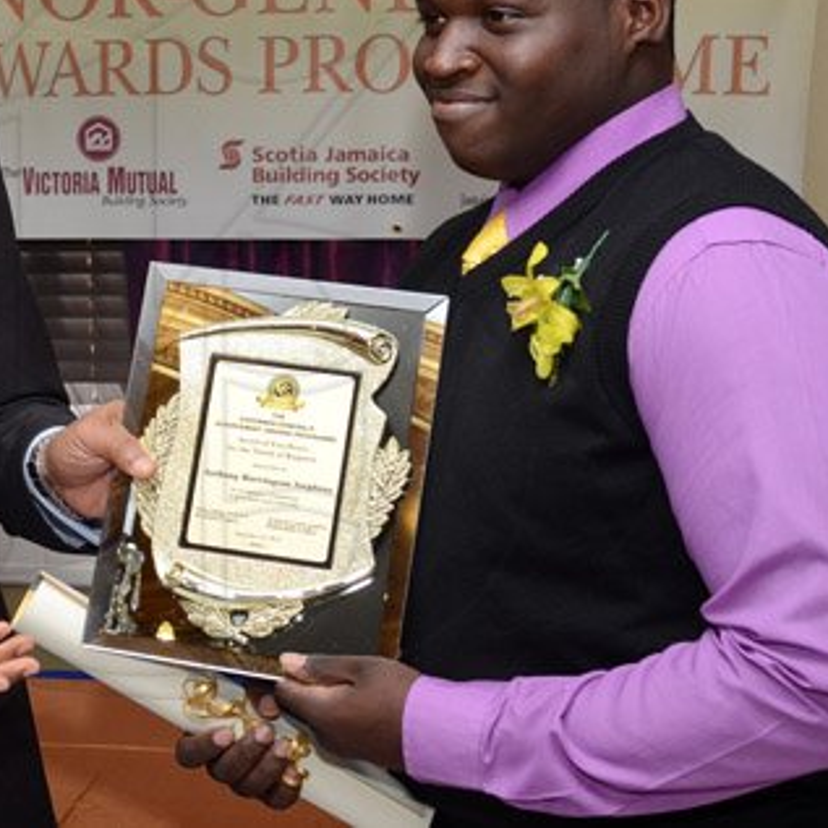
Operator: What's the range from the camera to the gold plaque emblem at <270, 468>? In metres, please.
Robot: Around 1.60 m.
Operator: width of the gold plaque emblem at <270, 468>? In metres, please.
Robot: Around 0.18 m.
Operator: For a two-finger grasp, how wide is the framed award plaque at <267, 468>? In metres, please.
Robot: Around 0.21 m.
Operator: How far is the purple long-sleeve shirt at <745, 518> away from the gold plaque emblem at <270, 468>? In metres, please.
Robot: Around 0.34 m.
